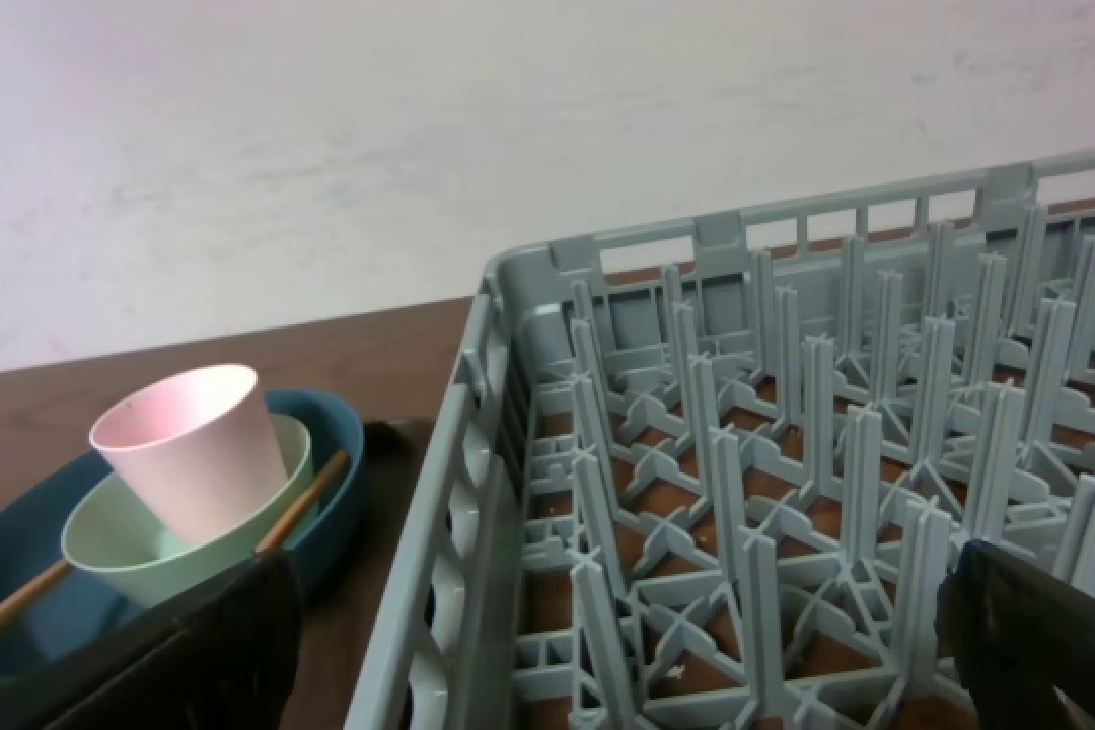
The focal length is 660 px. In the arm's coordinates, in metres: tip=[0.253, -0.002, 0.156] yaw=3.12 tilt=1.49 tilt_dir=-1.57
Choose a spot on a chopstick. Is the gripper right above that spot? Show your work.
Chopstick: pixel (7, 609)
Spot straight below the gripper: below the image
Gap right in the image ≈ -0.290 m
Gap up in the image ≈ 0.127 m
Image right, in the arm's axes = (cos(yaw), sin(yaw)) = (cos(3.12), sin(3.12)) = (-1.000, 0.022)
Image up, in the arm's axes = (-sin(yaw), cos(yaw)) = (-0.022, -1.000)
Move = gap right × image right + gap up × image up = -0.290 × (-1.000, 0.022) + 0.127 × (-0.022, -1.000) = (0.287, -0.133) m
Goal = tip + move = (0.253, -0.002) + (0.287, -0.133) = (0.540, -0.135) m
Length of the move = √(0.287² + (-0.133)²) = 0.316 m
Lined up (within 0.02 m)? 0.316 ≥ 0.02, so no
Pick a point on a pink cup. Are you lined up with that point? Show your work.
Pink cup: pixel (183, 436)
Spot straight below the gripper: below the image
Gap right in the image ≈ -0.216 m
Gap up in the image ≈ 0.179 m
Image right, in the arm's axes = (cos(yaw), sin(yaw)) = (cos(3.12), sin(3.12)) = (-1.000, 0.022)
Image up, in the arm's axes = (-sin(yaw), cos(yaw)) = (-0.022, -1.000)
Move = gap right × image right + gap up × image up = -0.216 × (-1.000, 0.022) + 0.179 × (-0.022, -1.000) = (0.212, -0.184) m
Goal = tip + move = (0.253, -0.002) + (0.212, -0.184) = (0.465, -0.186) m
Length of the move = √(0.212² + (-0.184)²) = 0.281 m
Lined up (within 0.02 m)? 0.281 ≥ 0.02, so no
